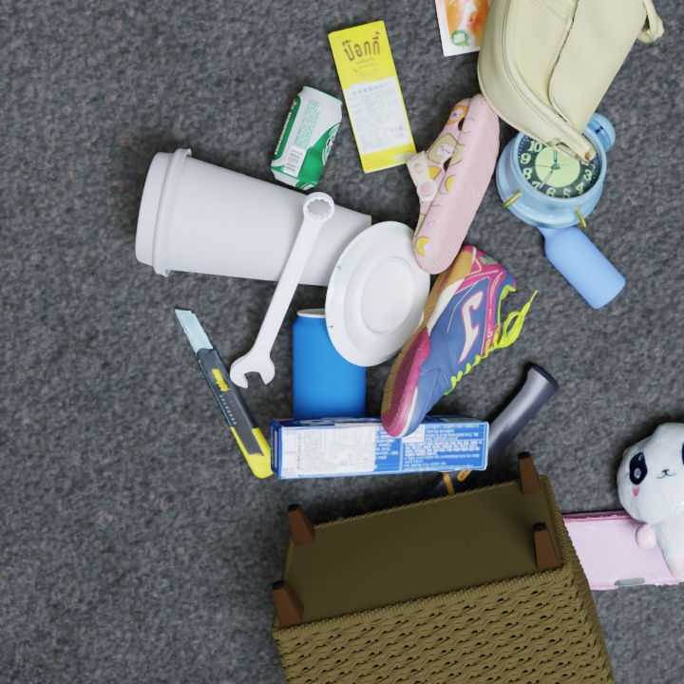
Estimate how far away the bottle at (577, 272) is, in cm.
96.6
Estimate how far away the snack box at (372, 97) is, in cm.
93.8
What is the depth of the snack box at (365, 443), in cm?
91.3
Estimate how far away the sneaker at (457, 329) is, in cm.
90.7
